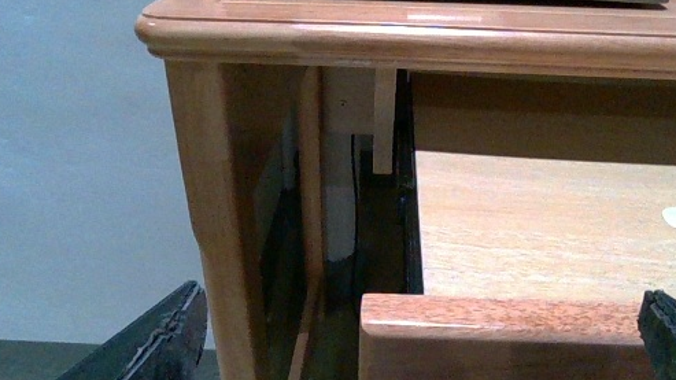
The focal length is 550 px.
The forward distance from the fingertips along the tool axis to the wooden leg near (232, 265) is 256 mm.
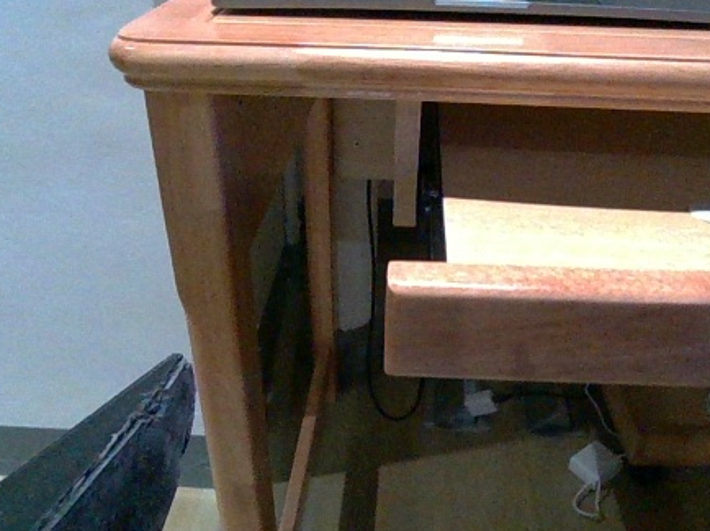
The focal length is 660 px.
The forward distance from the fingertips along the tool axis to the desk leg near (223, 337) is 257 mm.
